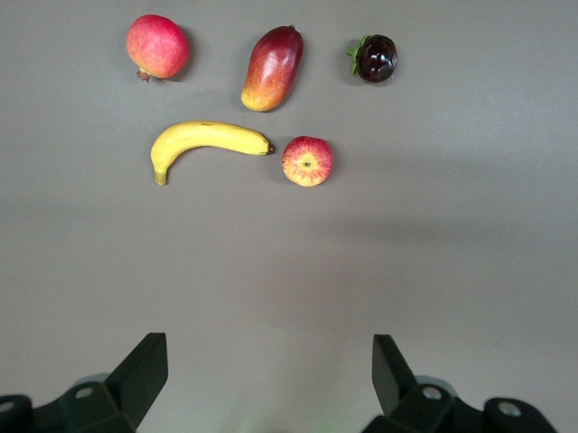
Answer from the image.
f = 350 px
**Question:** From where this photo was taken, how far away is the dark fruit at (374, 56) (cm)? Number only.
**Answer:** 46.8

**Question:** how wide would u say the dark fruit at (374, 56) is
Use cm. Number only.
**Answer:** 6.0

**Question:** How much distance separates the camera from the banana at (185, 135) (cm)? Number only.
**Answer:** 51.5

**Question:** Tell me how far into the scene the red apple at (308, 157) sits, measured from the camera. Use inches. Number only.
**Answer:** 19.4

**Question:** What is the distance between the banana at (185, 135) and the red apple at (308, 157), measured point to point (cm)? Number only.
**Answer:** 18.5

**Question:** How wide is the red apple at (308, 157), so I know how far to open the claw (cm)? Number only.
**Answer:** 7.2

